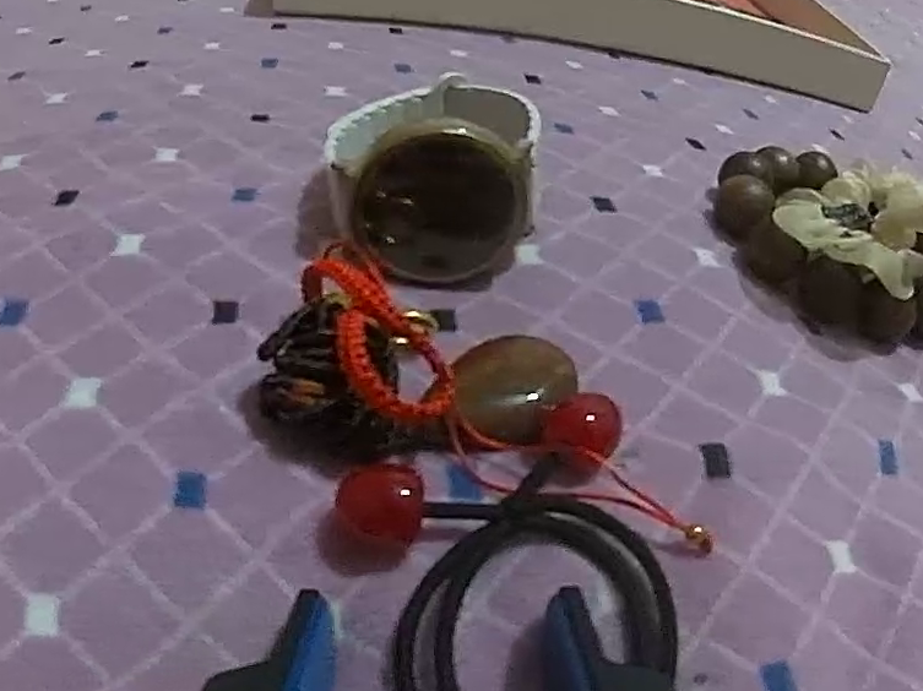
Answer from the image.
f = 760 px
**After mirroring the image horizontally, which of the two has the smaller x coordinate, the white-strap watch or the cream scrunchie?**
the cream scrunchie

**If this image were rotated a full 360 degrees, on which side of the white-strap watch would the cream scrunchie be, right or left?**
right

